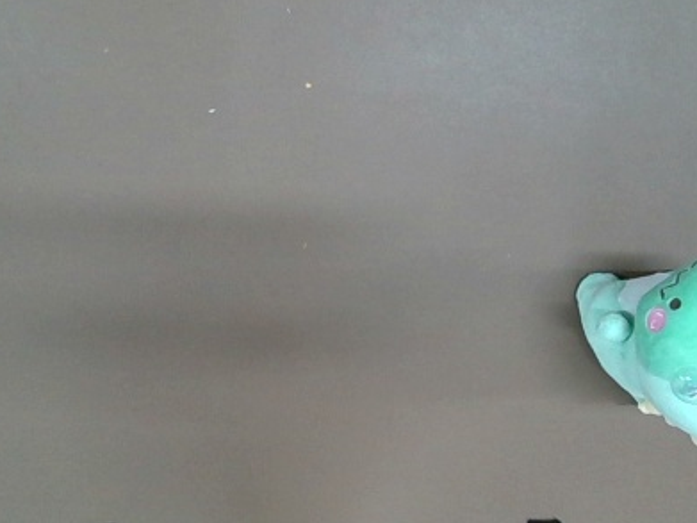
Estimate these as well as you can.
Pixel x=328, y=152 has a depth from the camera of 23.2 inches.
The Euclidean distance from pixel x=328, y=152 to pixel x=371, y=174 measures 1.6 inches.
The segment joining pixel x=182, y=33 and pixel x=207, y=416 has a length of 13.3 inches.
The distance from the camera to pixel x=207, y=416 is 25.3 inches.
